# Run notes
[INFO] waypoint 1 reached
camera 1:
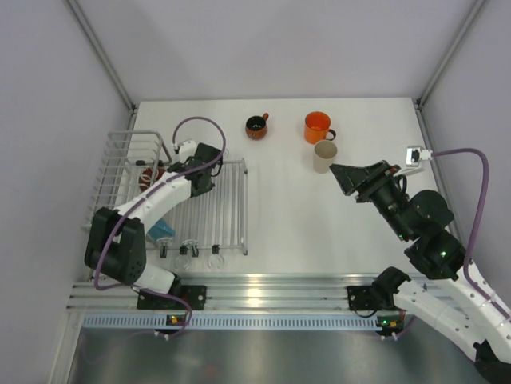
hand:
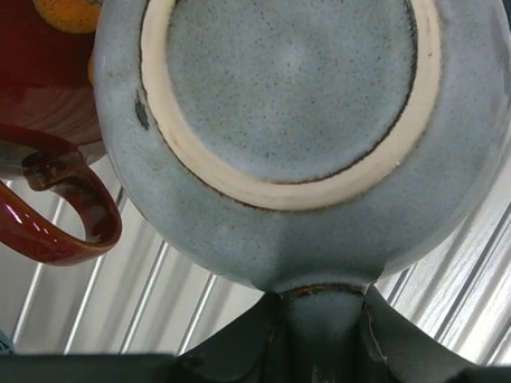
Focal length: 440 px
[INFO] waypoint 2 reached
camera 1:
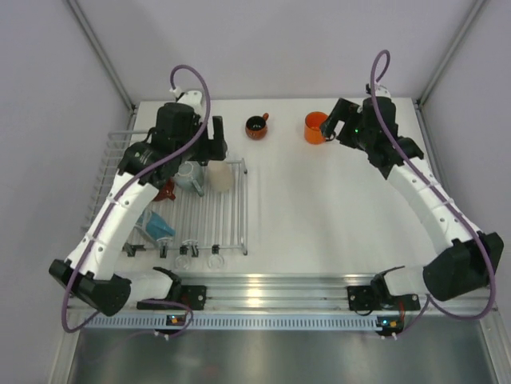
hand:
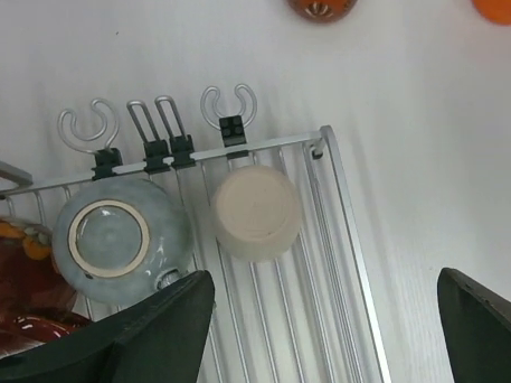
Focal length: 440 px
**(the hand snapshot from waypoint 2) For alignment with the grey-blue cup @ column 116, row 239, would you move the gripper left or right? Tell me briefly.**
Left, I think.

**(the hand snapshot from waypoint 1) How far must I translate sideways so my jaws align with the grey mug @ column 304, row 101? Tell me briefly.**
My estimate is 4 mm left.

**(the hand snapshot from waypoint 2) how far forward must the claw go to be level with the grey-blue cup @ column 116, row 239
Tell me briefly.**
About 101 mm.

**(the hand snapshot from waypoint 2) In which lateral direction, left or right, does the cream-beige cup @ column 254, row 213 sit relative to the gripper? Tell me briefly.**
Left for the cream-beige cup @ column 254, row 213.

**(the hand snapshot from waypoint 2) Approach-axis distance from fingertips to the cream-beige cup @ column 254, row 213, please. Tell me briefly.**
111 mm.

